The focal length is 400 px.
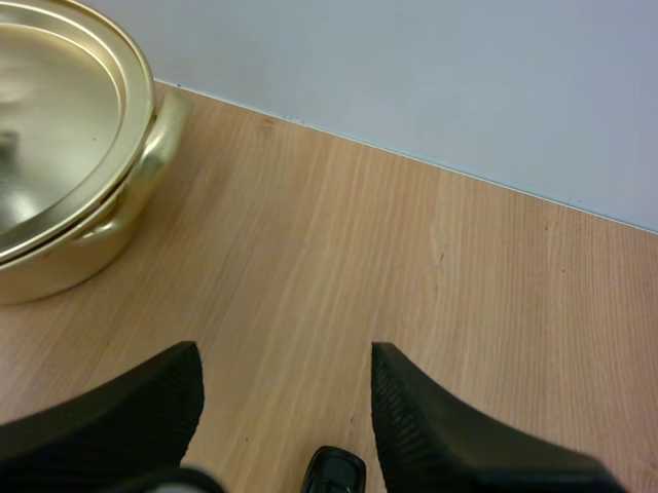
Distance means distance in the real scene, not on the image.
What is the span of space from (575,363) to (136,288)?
0.262 m

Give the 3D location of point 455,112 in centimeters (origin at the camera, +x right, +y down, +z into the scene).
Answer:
(7.8, -8.7, 25.0)

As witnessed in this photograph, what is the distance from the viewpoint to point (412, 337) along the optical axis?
23.2 cm

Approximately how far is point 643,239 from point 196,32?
1.124ft

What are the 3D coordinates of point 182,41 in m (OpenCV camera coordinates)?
(-0.098, -0.138, 0.261)

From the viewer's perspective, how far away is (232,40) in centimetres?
25.0

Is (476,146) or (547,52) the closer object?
(547,52)

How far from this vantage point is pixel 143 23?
25.7 cm

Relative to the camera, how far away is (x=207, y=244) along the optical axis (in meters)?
0.240

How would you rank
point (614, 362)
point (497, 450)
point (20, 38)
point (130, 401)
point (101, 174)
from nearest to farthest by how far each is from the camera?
point (497, 450), point (130, 401), point (101, 174), point (20, 38), point (614, 362)

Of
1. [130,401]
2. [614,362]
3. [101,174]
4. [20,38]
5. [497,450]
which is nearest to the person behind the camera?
[497,450]

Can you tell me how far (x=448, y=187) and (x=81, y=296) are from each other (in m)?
0.242

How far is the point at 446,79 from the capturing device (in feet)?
0.763

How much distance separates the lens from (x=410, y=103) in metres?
0.253

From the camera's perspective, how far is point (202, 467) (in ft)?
0.618

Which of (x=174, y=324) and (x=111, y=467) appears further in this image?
(x=174, y=324)

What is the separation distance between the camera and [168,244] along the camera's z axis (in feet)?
0.777

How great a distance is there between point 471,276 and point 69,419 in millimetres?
230

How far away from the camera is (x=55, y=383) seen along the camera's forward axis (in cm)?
19.6

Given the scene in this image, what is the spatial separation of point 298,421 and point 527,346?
14.3 cm

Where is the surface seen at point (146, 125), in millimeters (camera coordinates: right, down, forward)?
(-83, -56, 177)

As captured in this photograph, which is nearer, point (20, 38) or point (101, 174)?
point (101, 174)

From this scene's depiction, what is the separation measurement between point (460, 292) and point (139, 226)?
7.90 inches
